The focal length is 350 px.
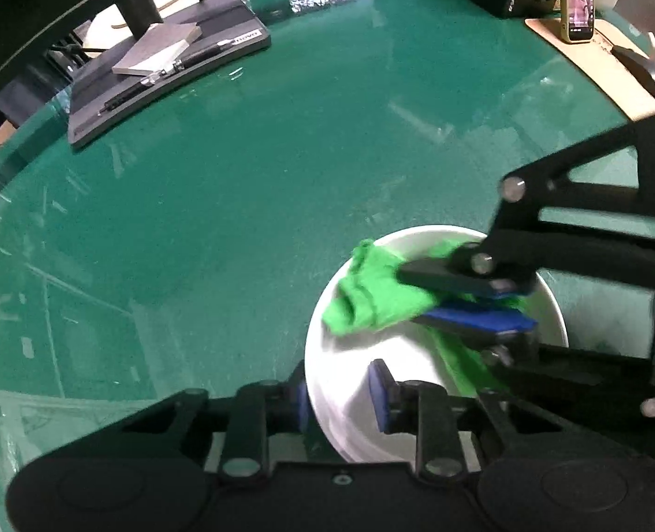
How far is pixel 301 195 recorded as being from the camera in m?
0.214

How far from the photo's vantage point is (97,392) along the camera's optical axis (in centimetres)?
17.8

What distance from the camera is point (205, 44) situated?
266mm

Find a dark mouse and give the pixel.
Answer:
(645, 70)

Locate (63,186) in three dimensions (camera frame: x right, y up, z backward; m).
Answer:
(-0.246, 0.077, -0.244)

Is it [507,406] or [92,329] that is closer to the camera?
[507,406]

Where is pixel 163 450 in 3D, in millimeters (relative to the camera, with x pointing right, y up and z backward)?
(-36, -39, -60)

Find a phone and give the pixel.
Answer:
(579, 0)

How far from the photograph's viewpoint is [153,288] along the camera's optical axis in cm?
20.0

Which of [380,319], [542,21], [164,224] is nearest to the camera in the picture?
[380,319]

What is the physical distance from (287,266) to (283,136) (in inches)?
3.92

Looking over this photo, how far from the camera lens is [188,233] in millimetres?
212

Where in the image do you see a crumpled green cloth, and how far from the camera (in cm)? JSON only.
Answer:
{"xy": [376, 298], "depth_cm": 13.2}

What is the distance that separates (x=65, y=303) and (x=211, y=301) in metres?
0.129

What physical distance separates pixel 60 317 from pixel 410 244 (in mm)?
246

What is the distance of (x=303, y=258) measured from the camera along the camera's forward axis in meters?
0.199

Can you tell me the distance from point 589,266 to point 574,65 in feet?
1.170

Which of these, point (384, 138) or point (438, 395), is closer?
point (438, 395)

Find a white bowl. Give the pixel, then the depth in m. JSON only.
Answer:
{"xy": [333, 359], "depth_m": 0.150}

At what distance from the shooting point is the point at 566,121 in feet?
0.749

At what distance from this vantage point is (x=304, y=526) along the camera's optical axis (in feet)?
0.142
